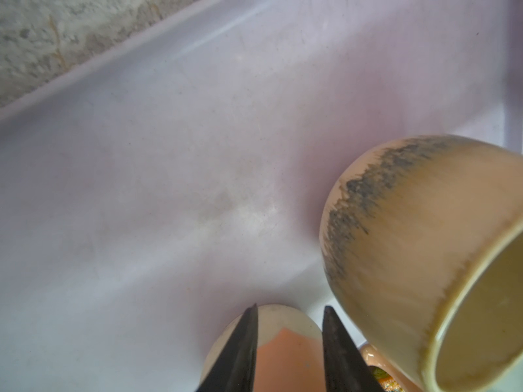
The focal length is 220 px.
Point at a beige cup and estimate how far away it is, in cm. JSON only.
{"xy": [459, 234], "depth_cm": 6.5}
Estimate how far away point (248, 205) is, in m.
0.127
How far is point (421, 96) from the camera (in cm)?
14.1
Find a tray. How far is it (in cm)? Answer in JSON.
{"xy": [160, 169], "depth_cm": 10.6}
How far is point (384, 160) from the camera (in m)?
0.095
